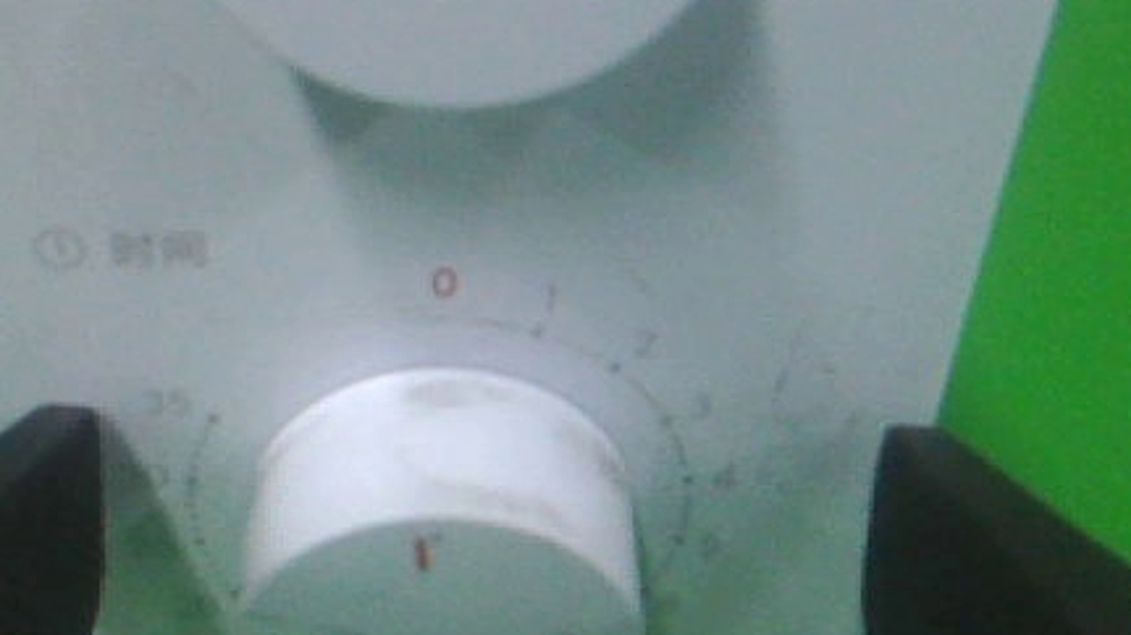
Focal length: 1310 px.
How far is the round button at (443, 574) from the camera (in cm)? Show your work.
Physical span ≈ 3.3 cm
Opposite edges: (245, 574), (636, 574)
Apparent span = 636 - 245 = 391 px
Distance = focal length · physical span / apparent span = 1310 · 3.3 / 391 = 11.1 cm
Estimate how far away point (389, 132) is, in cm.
10.4
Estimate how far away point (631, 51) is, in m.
0.083
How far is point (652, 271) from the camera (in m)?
0.113
